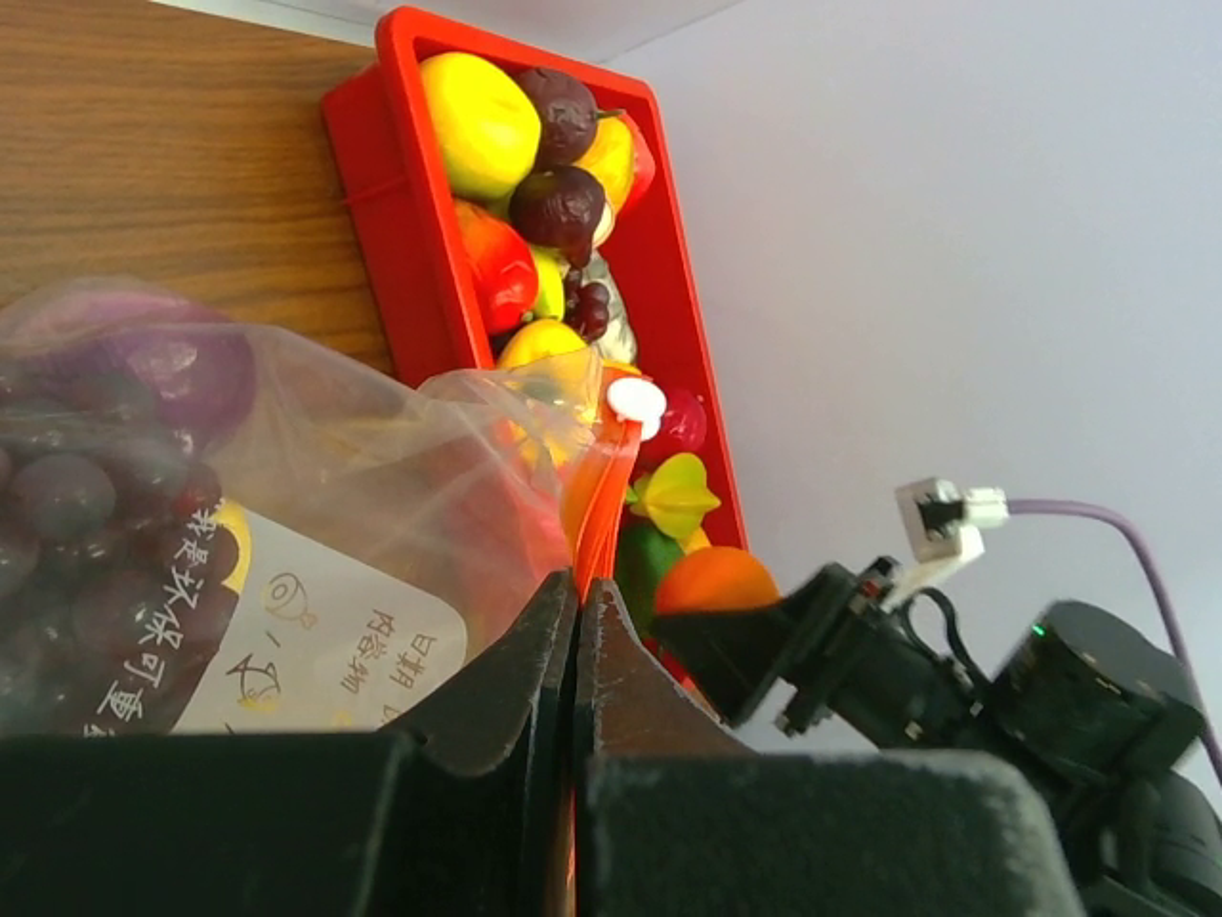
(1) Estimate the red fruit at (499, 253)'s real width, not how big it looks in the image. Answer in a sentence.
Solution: My estimate is 3.2 cm.
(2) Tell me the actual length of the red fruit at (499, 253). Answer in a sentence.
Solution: It's 6.3 cm long.
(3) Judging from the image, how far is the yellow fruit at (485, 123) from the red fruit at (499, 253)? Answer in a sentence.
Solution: It's about 6.4 cm.
